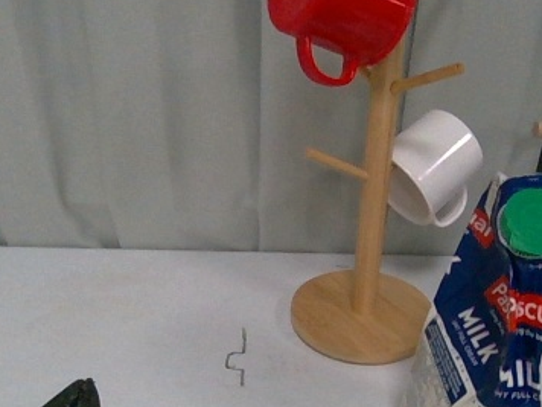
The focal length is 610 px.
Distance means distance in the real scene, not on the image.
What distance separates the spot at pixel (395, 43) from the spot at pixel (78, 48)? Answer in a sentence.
Between the spot at pixel (395, 43) and the spot at pixel (78, 48), the distance is 0.278 m.
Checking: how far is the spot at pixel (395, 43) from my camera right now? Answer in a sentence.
The z-distance from the camera to the spot at pixel (395, 43) is 0.393 m.
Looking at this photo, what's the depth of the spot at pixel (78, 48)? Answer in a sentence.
The estimated depth of the spot at pixel (78, 48) from the camera is 0.528 m.
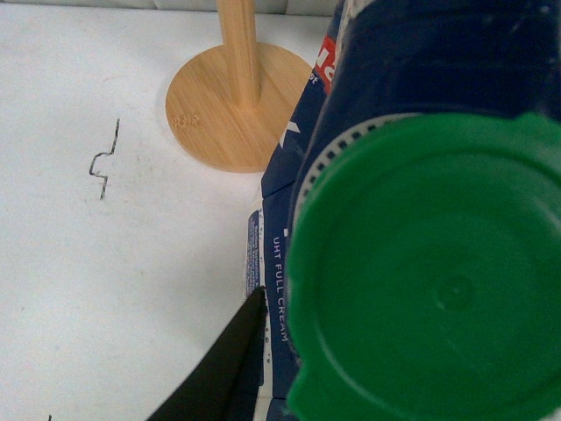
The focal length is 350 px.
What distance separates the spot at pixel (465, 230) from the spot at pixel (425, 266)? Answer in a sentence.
Between the spot at pixel (465, 230) and the spot at pixel (425, 266), the distance is 0.009 m.
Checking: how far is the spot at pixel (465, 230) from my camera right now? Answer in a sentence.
The z-distance from the camera to the spot at pixel (465, 230) is 0.060 m.
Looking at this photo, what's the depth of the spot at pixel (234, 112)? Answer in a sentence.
The estimated depth of the spot at pixel (234, 112) from the camera is 0.268 m.
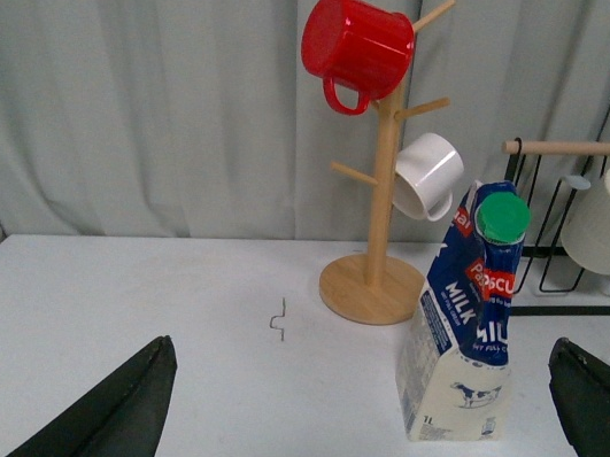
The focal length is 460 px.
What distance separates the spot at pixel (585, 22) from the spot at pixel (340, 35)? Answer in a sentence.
Between the spot at pixel (585, 22) and the spot at pixel (340, 35), the distance is 0.284 m.
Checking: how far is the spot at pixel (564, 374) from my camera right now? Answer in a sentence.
The z-distance from the camera to the spot at pixel (564, 374) is 0.094 m.
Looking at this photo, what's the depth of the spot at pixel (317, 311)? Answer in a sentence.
The estimated depth of the spot at pixel (317, 311) from the camera is 0.507 m.
